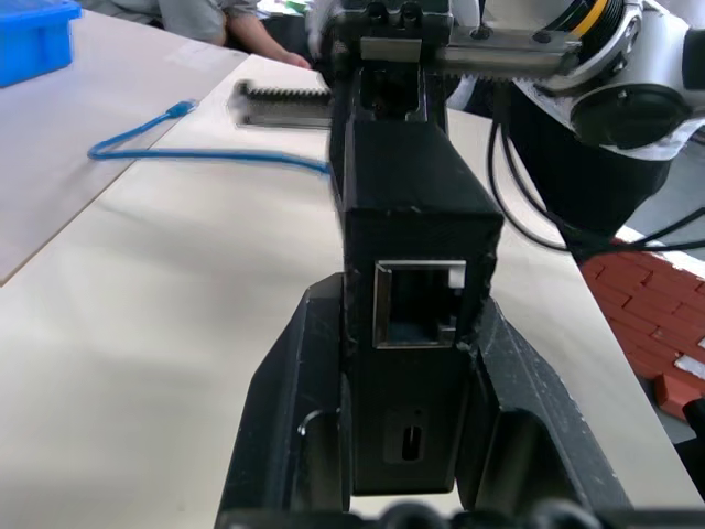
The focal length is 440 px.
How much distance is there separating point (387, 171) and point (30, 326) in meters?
0.224

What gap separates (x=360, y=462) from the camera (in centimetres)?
7.5

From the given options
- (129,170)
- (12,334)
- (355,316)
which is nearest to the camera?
(355,316)

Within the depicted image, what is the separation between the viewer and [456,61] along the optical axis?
12.6 cm

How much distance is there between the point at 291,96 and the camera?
16.4 cm

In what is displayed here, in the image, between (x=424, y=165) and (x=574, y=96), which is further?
(x=574, y=96)

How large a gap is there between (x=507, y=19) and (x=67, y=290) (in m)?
0.292

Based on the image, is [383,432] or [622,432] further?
[622,432]

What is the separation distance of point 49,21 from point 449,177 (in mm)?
496

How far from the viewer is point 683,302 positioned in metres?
1.162

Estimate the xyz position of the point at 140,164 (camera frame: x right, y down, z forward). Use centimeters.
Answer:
(-17.0, -8.1, 34.4)

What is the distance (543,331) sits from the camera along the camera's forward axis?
1.009ft

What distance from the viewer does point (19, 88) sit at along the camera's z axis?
0.393m

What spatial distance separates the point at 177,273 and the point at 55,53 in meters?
0.334

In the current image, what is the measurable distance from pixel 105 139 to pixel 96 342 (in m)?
0.220

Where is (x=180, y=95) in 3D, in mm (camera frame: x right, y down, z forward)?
(-186, -185, 464)

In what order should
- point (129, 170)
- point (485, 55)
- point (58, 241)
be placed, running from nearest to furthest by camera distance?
point (485, 55) < point (58, 241) < point (129, 170)

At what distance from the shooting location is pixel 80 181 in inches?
12.27

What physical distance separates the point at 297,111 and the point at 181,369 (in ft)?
0.451

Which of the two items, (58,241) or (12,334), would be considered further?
(58,241)

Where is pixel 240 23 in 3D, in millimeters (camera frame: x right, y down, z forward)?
(-272, -588, 1039)

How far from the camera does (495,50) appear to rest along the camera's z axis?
12.6 centimetres

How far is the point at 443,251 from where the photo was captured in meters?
0.062
